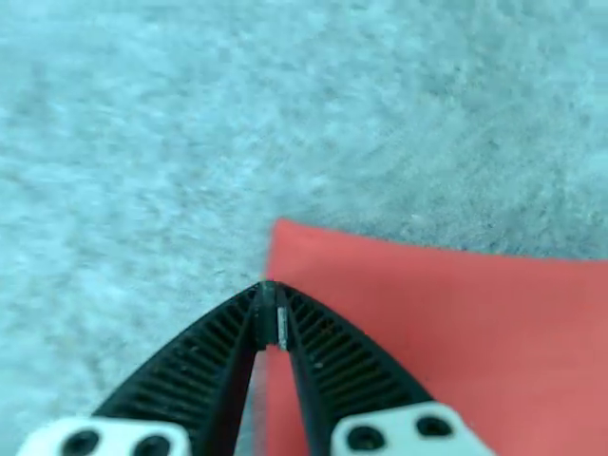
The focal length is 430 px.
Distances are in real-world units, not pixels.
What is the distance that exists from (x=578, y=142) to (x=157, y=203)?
0.134 m

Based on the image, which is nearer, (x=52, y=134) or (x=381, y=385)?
(x=381, y=385)

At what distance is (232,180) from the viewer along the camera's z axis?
12.7 centimetres

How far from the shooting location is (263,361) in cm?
13.4

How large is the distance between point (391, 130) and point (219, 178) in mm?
54

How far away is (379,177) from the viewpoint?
0.133 m

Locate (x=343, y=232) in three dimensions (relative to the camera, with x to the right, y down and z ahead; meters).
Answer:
(0.016, 0.003, 0.134)

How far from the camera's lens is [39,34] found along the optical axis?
0.373 ft

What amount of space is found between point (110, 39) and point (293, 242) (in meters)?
0.075

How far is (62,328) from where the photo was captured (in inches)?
5.08

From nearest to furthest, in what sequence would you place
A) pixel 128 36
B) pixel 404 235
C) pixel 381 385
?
pixel 381 385 → pixel 128 36 → pixel 404 235

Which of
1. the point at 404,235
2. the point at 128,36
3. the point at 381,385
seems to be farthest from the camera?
the point at 404,235

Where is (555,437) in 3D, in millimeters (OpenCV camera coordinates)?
(91, 75, 149)

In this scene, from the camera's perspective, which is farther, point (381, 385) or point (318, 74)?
point (318, 74)

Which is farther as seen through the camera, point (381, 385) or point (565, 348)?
point (565, 348)

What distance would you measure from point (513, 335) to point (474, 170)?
55mm

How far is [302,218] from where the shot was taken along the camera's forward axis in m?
0.132

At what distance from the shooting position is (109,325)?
0.131 metres

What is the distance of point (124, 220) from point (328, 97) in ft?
0.227

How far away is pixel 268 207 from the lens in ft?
0.428

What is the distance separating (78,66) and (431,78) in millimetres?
100

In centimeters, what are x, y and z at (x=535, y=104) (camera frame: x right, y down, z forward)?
(7.6, -3.7, 13.6)

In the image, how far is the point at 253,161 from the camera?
127 mm
